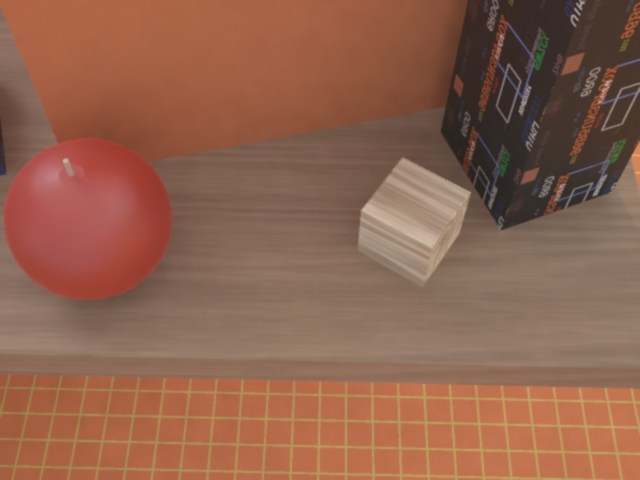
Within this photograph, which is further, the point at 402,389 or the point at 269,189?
the point at 402,389

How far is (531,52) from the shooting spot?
35.5cm

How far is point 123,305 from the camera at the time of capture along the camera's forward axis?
0.42 m

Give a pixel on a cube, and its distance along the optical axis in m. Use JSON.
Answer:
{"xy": [412, 221], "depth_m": 0.398}

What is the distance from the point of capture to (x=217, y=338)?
40.7cm

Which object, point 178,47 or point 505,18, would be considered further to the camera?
point 178,47

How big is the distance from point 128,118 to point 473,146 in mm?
187

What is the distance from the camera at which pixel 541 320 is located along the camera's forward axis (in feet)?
1.36

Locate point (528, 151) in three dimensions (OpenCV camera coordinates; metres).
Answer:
(0.099, -0.042, 0.385)

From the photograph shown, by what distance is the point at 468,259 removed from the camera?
434 mm

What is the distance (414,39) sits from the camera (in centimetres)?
43.6

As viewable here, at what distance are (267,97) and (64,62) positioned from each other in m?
0.11

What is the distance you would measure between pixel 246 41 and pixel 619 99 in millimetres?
183

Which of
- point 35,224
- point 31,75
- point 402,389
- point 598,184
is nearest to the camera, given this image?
point 35,224

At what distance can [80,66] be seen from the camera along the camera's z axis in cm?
39.5

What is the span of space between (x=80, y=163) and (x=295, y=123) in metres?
0.14

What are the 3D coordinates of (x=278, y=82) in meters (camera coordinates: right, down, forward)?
(-0.023, -0.085, 0.438)

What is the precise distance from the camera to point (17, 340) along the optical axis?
406mm
